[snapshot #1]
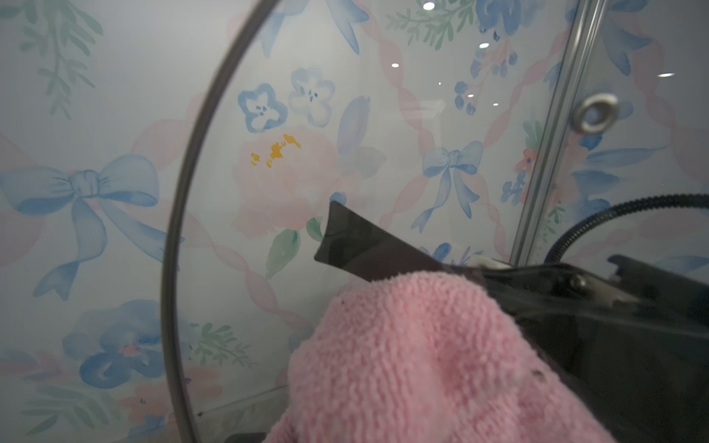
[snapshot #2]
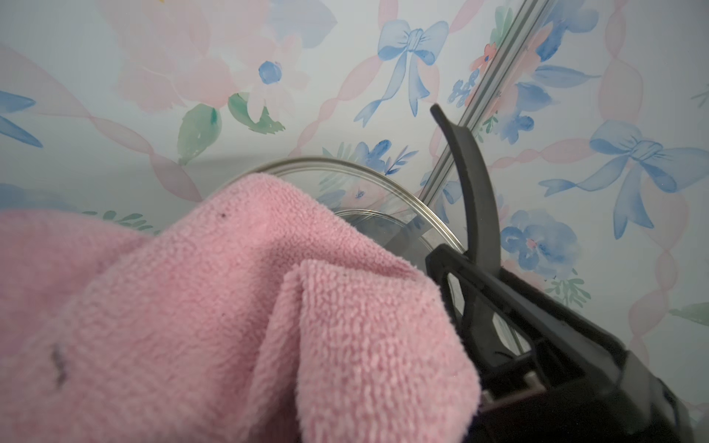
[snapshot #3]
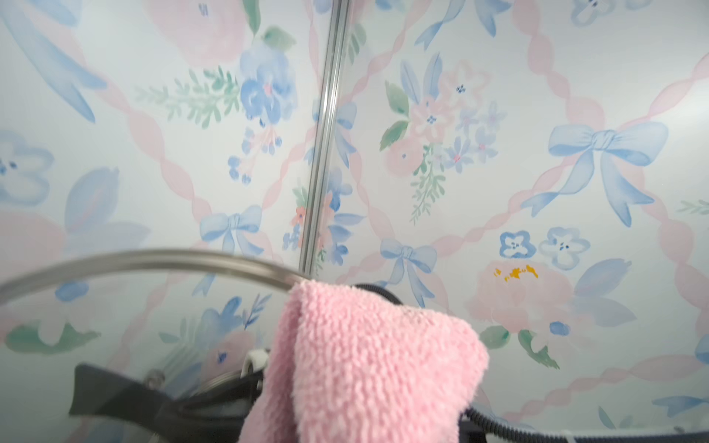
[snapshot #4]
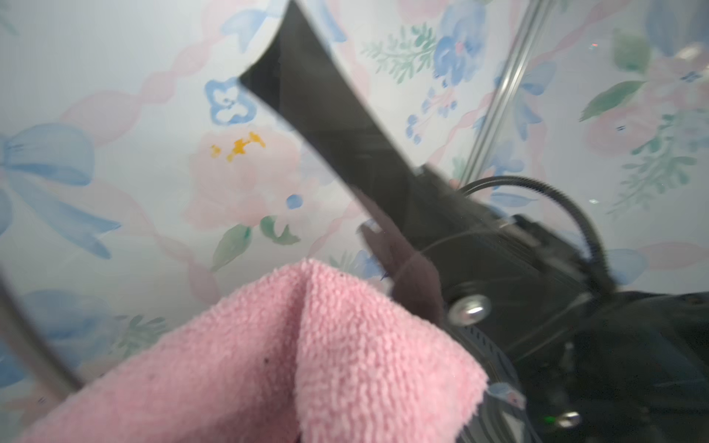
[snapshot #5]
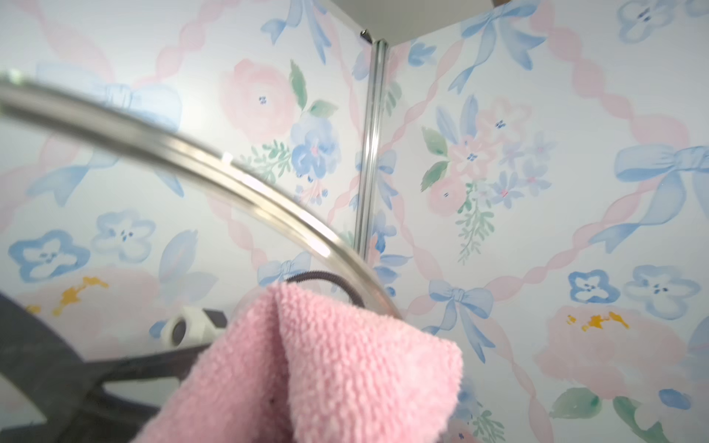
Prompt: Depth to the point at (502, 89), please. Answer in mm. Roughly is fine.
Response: The point at (502, 89) has a depth from the camera of 507 millimeters.

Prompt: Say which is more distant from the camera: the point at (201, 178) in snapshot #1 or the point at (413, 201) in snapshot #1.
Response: Comparing the point at (413, 201) in snapshot #1 and the point at (201, 178) in snapshot #1, the more distant object is the point at (413, 201) in snapshot #1.

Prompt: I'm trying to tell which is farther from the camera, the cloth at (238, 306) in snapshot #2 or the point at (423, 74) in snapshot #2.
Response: Comparing the point at (423, 74) in snapshot #2 and the cloth at (238, 306) in snapshot #2, the more distant object is the point at (423, 74) in snapshot #2.

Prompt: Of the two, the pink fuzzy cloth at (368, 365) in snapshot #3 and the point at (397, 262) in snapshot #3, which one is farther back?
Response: Of the pink fuzzy cloth at (368, 365) in snapshot #3 and the point at (397, 262) in snapshot #3, the more distant from the viewpoint is the point at (397, 262) in snapshot #3.

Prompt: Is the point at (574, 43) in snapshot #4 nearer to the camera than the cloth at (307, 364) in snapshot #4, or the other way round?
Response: Of the cloth at (307, 364) in snapshot #4 and the point at (574, 43) in snapshot #4, the lower depth value goes to the cloth at (307, 364) in snapshot #4.

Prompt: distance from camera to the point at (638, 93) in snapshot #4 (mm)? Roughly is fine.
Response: Relative to the camera, the point at (638, 93) in snapshot #4 sits at a depth of 451 millimeters.

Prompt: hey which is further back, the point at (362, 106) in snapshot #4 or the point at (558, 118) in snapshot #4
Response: Of the pair the point at (362, 106) in snapshot #4 and the point at (558, 118) in snapshot #4, the one farther out is the point at (558, 118) in snapshot #4.

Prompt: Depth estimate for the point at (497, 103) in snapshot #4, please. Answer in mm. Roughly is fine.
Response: The point at (497, 103) in snapshot #4 is at a depth of 627 millimeters.

